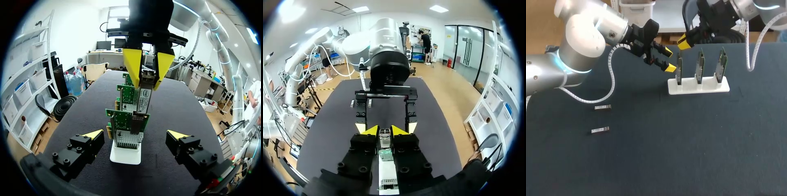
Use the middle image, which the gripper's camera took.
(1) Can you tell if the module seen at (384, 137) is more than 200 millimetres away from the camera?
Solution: no
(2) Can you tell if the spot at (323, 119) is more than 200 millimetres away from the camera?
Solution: yes
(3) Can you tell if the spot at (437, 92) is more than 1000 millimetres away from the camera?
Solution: yes
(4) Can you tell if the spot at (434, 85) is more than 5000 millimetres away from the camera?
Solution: no
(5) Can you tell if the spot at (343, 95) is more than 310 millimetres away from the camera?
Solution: yes
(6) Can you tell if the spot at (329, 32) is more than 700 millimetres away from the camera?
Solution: no
